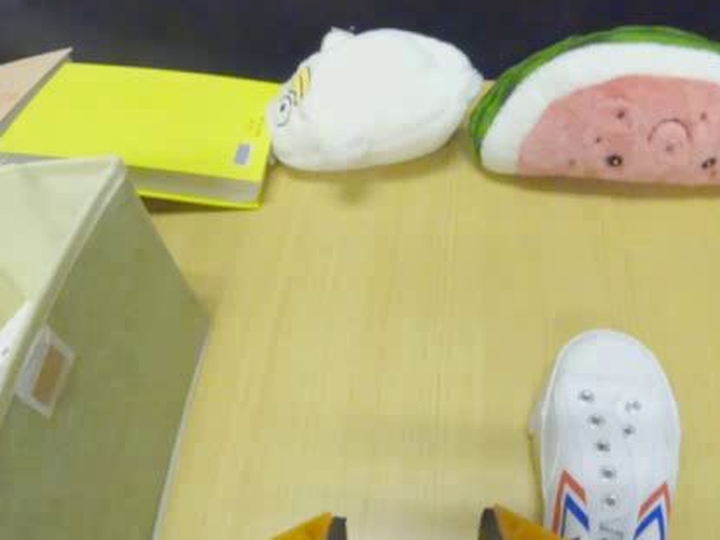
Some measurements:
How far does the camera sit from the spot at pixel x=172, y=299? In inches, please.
13.8
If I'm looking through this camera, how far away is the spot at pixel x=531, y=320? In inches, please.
14.7
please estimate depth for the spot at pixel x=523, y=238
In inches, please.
16.9
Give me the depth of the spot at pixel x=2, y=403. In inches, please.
7.7
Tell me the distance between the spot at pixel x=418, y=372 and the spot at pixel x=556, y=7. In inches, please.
21.4
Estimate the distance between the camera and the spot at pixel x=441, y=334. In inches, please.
14.7
